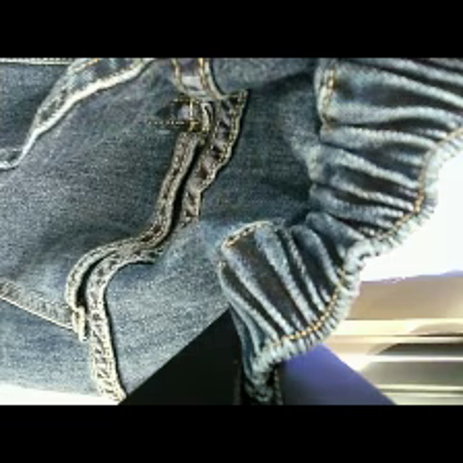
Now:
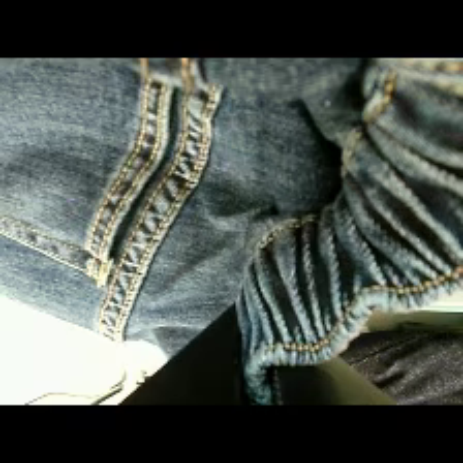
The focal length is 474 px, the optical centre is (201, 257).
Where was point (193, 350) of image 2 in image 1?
on the gripper
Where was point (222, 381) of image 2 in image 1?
on the gripper
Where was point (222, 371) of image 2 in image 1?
on the gripper
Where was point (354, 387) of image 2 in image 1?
on the gripper
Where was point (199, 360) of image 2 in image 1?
on the gripper
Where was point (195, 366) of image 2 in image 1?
on the gripper
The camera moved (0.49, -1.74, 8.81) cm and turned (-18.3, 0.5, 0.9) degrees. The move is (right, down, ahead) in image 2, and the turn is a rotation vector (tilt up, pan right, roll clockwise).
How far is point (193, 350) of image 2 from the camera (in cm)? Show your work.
Same point in image 1: it moves with the camera, so can't triangulate
Estimated depth ~ 12.1 cm
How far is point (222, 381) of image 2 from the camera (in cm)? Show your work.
Same point in image 1: it moves with the camera, so can't triangulate
Estimated depth ~ 10.6 cm
